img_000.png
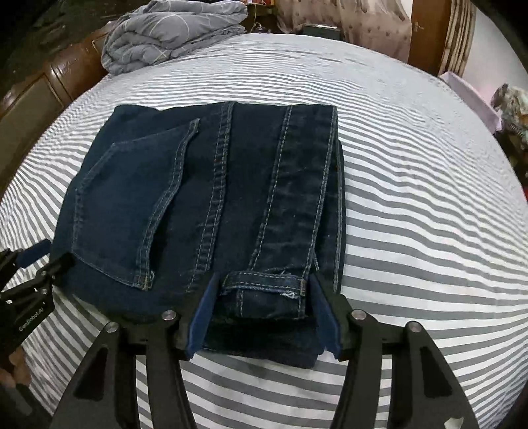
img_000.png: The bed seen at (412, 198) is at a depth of 20.0 cm.
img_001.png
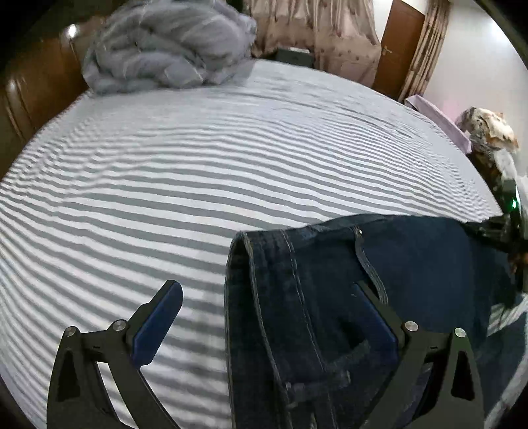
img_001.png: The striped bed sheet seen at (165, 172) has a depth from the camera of 20.4 cm.
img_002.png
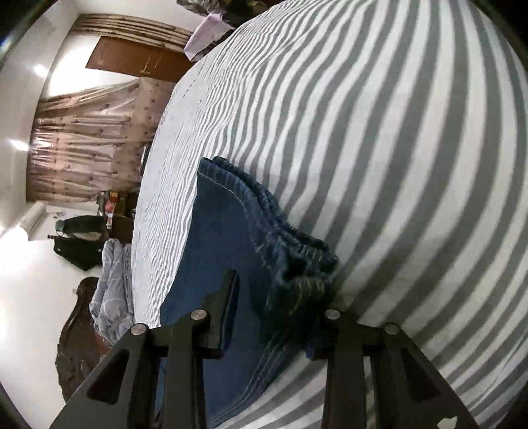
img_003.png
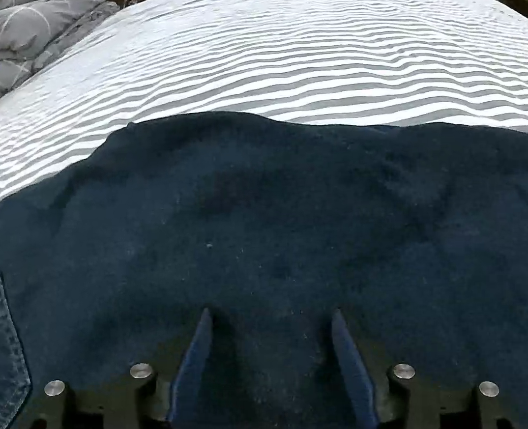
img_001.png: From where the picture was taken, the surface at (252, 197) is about 19.8 cm away.
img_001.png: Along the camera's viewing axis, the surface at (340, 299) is 13.7 cm out.
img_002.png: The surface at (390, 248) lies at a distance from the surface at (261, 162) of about 12.8 cm.
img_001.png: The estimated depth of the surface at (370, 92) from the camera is 72.1 cm.
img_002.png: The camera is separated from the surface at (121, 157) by 249.5 cm.
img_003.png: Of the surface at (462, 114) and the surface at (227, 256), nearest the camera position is the surface at (227, 256).
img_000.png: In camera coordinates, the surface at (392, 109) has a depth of 31.0 cm.
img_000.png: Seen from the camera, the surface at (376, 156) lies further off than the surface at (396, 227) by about 5.2 cm.
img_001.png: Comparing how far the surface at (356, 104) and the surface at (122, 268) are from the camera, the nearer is the surface at (122, 268).
